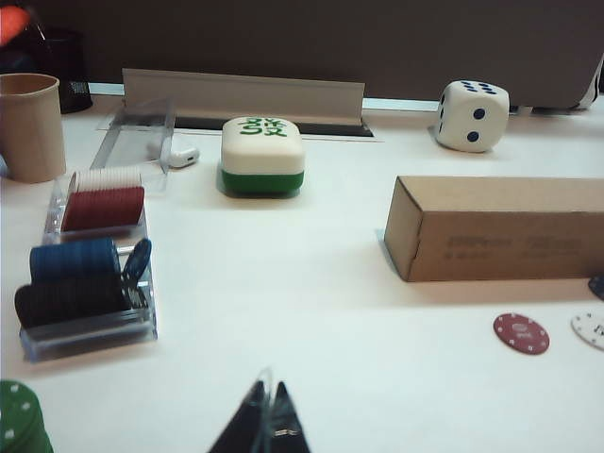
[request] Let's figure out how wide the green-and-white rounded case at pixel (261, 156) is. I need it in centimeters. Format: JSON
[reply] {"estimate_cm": 8.2}
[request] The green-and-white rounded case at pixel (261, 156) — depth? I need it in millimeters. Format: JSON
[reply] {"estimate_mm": 421}
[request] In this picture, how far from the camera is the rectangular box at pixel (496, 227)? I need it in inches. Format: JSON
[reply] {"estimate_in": 13.3}
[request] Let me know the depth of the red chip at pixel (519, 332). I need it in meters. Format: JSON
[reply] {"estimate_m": 0.313}
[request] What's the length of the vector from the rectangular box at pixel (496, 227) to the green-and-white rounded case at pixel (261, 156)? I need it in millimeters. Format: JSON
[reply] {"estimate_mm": 223}
